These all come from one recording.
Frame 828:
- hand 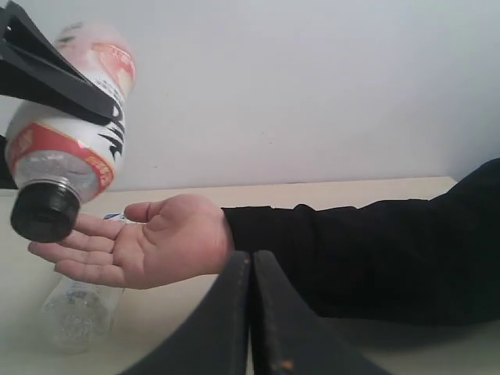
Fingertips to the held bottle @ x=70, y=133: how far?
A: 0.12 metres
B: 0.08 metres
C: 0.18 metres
A
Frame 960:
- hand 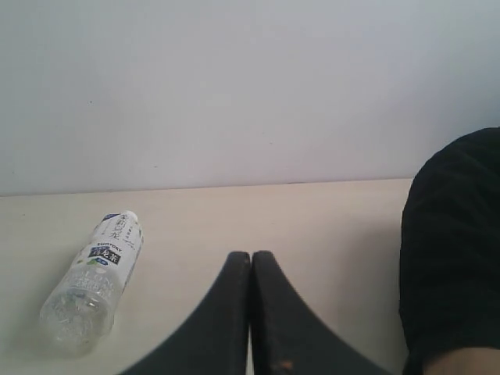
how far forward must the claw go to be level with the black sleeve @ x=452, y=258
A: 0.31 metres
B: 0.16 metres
B
